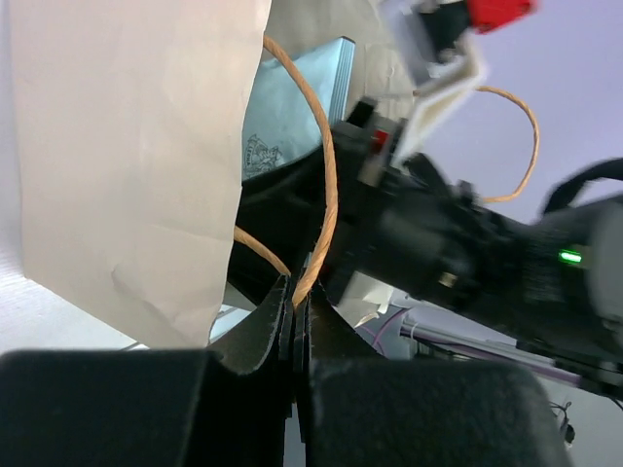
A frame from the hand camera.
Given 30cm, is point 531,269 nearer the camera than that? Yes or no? Yes.
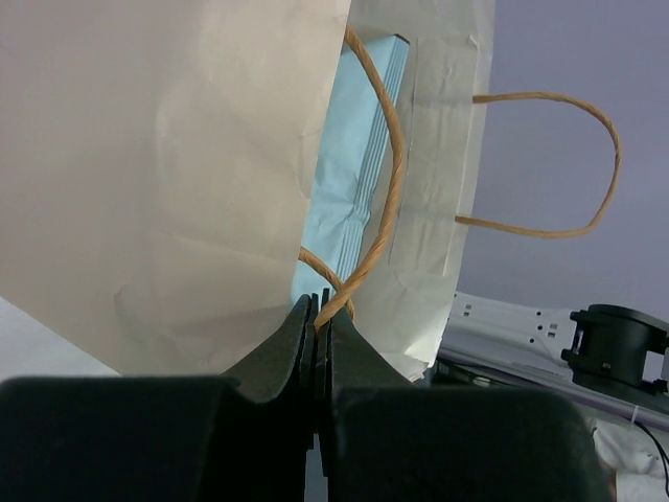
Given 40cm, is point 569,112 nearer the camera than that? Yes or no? No.
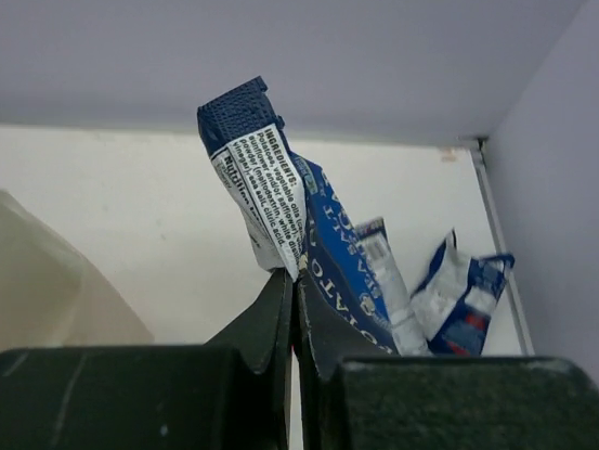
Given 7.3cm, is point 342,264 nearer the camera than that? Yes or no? No.
